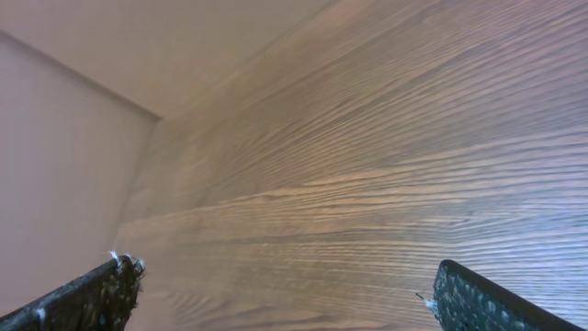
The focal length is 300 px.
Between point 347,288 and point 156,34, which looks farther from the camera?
point 156,34

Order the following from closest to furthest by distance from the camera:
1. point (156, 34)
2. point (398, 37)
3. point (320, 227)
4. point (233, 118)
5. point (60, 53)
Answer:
point (320, 227) < point (398, 37) < point (233, 118) < point (156, 34) < point (60, 53)

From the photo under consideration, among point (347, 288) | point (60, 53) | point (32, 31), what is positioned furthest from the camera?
point (60, 53)

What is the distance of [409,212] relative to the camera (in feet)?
0.99

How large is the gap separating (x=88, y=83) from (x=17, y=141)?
0.850 ft

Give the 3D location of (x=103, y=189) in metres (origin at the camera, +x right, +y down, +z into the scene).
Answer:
(-0.580, 0.080, 0.914)

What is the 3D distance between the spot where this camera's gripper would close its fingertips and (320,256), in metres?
0.27

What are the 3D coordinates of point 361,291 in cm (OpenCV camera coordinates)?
(7.1, 13.0, 30.3)

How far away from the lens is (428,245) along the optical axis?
0.909ft

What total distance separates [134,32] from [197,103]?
228 mm

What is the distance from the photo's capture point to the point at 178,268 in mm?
569

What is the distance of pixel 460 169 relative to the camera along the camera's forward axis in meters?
0.28

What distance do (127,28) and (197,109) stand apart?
0.819 feet

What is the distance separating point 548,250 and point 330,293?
0.653 feet

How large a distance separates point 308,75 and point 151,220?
535 mm

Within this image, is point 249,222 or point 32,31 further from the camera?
point 32,31

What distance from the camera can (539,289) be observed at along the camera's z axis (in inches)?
8.39

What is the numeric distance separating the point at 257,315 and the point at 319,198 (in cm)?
17.2

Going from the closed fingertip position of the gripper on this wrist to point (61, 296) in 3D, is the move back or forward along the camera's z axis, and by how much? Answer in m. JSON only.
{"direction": "back", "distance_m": 0.029}

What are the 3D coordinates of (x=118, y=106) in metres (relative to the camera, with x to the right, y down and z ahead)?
(-0.580, -0.193, 0.993)

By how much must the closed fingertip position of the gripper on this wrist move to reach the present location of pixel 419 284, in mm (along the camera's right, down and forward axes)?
(116, 74, 174)

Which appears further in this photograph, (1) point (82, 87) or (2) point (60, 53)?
(1) point (82, 87)

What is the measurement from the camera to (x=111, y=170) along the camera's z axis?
94.2 cm

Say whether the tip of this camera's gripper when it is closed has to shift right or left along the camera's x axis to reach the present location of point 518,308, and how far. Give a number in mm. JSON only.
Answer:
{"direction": "right", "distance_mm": 49}

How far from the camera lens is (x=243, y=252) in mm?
456

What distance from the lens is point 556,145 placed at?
0.24m

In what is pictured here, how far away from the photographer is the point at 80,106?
2.995 ft
